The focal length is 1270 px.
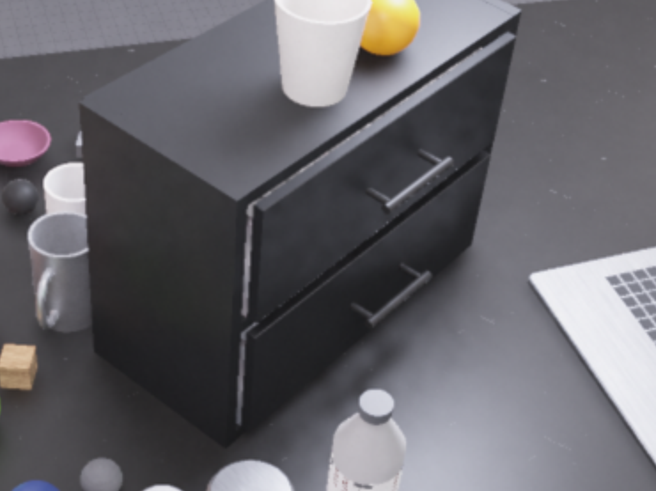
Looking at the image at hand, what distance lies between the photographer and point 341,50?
114.0 centimetres

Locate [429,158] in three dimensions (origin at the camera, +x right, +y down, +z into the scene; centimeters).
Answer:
(10.3, -8.8, 127.9)

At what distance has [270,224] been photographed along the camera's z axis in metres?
1.116

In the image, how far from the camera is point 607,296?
1.496m

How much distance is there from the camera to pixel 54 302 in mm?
1370

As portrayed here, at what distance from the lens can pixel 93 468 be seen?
1219 millimetres

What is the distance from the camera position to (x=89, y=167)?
1202mm

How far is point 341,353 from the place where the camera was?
1.383 meters

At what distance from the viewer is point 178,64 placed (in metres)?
1.217

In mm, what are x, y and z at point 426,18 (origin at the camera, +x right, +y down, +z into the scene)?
(102, -236, 1317)

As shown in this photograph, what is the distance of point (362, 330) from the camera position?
1.399 metres

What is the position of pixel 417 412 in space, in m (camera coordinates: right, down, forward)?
(0.096, 0.178, 1.355)
